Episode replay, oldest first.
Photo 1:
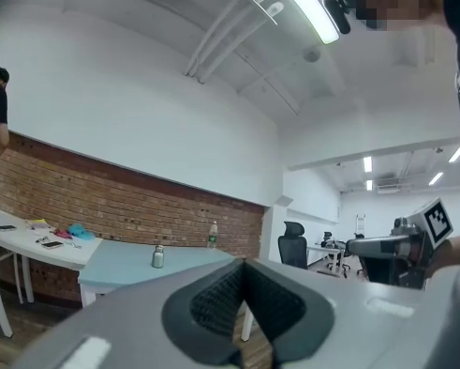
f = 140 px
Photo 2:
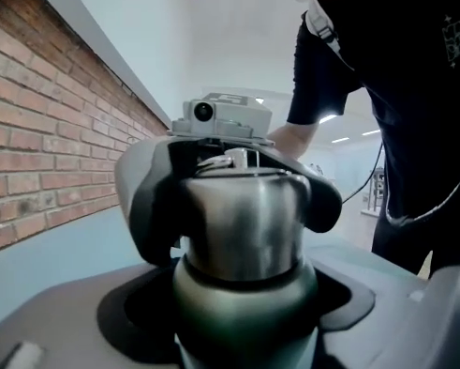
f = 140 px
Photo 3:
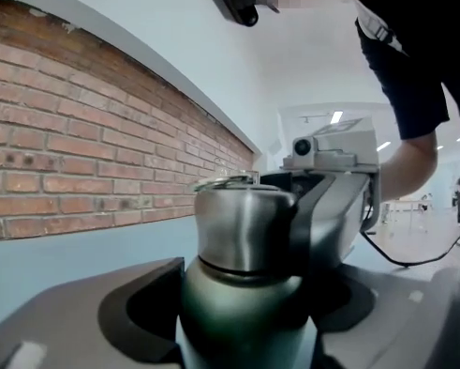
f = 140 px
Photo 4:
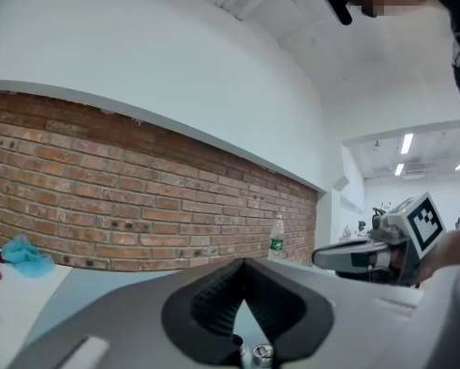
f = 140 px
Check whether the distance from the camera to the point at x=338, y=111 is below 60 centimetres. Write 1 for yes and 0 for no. 0
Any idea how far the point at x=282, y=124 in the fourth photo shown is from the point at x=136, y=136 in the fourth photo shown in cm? Approx. 95 centimetres.
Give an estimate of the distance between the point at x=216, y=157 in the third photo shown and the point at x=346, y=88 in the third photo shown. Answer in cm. Approx. 194 centimetres.
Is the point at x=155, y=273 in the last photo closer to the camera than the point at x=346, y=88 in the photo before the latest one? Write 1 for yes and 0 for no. 1
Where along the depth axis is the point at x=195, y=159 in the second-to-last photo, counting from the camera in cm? Approx. 84 centimetres.
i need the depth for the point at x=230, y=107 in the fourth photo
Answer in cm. Approx. 72 centimetres.
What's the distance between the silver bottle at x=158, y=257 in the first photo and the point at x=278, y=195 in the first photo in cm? Approx. 180 centimetres.
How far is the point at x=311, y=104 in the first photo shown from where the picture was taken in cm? Approx. 207 centimetres.
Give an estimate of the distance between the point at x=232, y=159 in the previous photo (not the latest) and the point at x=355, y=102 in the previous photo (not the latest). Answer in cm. Approx. 176 centimetres.
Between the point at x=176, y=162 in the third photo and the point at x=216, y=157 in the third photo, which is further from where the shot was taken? The point at x=216, y=157 in the third photo.
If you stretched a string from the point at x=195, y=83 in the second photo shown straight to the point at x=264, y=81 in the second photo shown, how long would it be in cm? Approx. 93 centimetres.
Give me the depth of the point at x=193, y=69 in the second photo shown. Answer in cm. Approx. 163 centimetres.
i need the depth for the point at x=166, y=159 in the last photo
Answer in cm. Approx. 64 centimetres.
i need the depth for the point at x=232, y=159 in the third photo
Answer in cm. Approx. 127 centimetres.
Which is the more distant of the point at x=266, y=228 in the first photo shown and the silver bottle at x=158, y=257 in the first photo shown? The point at x=266, y=228 in the first photo shown.
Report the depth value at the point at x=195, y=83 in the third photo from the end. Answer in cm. Approx. 165 centimetres.
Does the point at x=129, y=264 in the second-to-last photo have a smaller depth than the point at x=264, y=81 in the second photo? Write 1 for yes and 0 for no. 1
